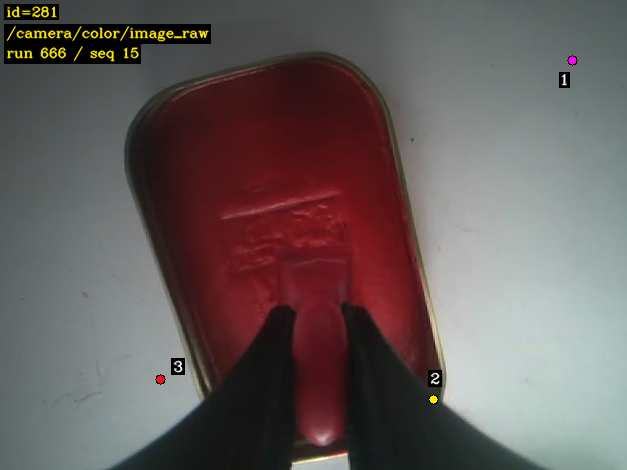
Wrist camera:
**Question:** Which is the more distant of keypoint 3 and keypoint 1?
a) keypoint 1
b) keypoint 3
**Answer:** b

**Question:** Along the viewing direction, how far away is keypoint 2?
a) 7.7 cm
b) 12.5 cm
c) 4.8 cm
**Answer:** a

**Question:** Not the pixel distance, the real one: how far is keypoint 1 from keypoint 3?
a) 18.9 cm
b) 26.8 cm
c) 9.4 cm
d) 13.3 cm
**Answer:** a

